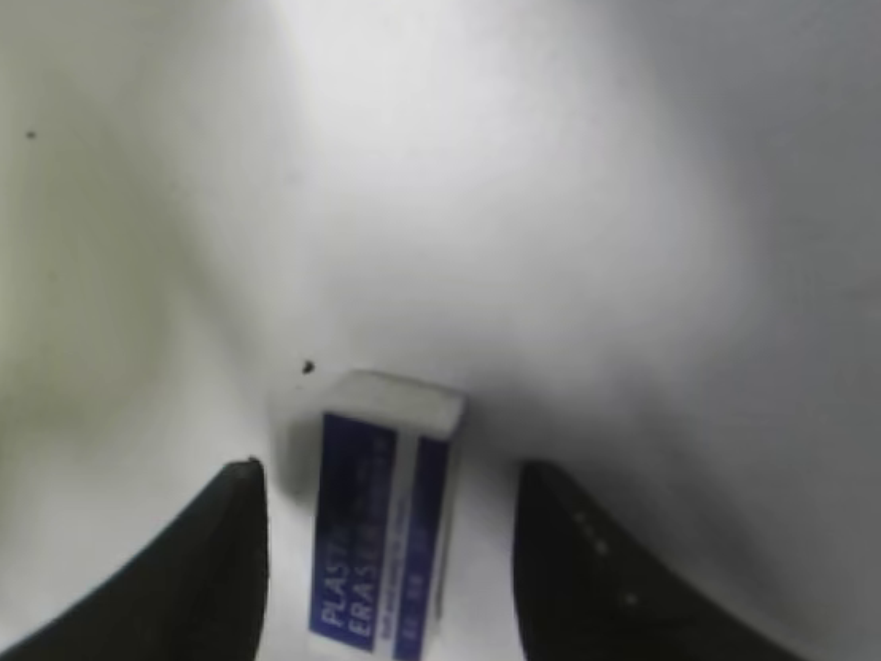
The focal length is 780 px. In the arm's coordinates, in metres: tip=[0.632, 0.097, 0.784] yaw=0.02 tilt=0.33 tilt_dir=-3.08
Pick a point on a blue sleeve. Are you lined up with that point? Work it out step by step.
Blue sleeve: at (385, 545)
Spot straight below the gripper: (391, 508)
Gap right in the image ≈ -0.001 m
Gap up in the image ≈ -0.007 m
Image right, in the arm's axes = (cos(yaw), sin(yaw)) = (cos(0.02), sin(0.02)) = (1.000, 0.020)
Image up, in the arm's axes = (-sin(yaw), cos(yaw)) = (-0.020, 1.000)
Move = gap right × image right + gap up × image up = -0.001 × (1.000, 0.020) + (-0.007) × (-0.020, 1.000) = (-0.001, -0.007) m
Goal = tip + move = (0.632, 0.097) + (-0.001, -0.007) = (0.631, 0.090) m
Length of the move = √((-0.001)² + (-0.007)²) = 0.007 m
Lined up (within 0.02 m)? 0.007 < 0.02, so yes
